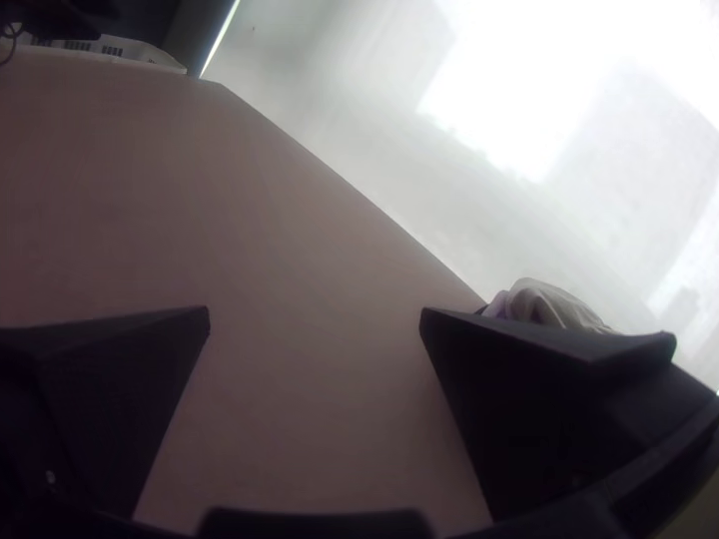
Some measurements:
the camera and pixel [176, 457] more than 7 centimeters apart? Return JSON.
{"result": true}

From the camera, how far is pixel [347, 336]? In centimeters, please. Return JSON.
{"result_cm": 30.1}

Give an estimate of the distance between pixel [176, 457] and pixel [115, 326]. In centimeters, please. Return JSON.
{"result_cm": 12.8}

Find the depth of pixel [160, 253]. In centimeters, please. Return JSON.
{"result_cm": 24.4}

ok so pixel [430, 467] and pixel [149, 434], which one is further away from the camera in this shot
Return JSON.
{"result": "pixel [430, 467]"}

